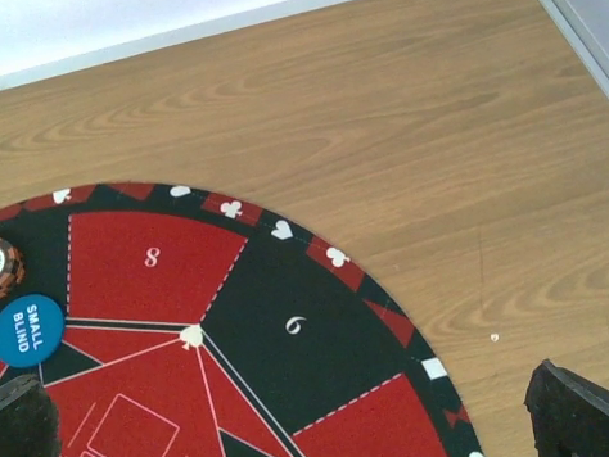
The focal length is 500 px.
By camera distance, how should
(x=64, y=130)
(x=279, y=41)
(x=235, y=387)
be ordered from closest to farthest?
1. (x=235, y=387)
2. (x=64, y=130)
3. (x=279, y=41)

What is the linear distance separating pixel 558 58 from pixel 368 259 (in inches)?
9.34

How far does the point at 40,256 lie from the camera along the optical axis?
35.1 cm

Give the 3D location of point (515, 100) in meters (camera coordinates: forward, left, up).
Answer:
(0.393, -0.164, 0.099)

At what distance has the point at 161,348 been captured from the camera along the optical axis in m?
0.32

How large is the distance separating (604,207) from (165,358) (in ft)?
1.03

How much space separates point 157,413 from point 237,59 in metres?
0.28

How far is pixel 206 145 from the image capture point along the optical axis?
387 millimetres

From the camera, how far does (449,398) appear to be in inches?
11.83

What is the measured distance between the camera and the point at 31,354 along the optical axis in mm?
318

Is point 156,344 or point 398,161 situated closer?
point 156,344

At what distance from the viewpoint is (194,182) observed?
1.226 ft

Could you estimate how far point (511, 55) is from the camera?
412mm

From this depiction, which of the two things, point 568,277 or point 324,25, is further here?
point 324,25

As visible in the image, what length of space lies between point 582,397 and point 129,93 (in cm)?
40.8

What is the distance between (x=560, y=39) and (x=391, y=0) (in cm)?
14.5

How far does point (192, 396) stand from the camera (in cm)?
30.7

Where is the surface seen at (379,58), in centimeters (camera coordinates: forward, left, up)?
(41.6, -6.2, 14.0)

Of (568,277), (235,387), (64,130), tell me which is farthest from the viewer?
(64,130)

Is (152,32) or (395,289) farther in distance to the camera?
(152,32)

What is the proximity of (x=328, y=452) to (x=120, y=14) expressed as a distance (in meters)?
0.38

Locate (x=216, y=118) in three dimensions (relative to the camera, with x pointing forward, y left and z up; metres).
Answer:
(0.398, 0.070, 0.087)

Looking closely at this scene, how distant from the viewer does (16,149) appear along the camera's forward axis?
39.4 cm
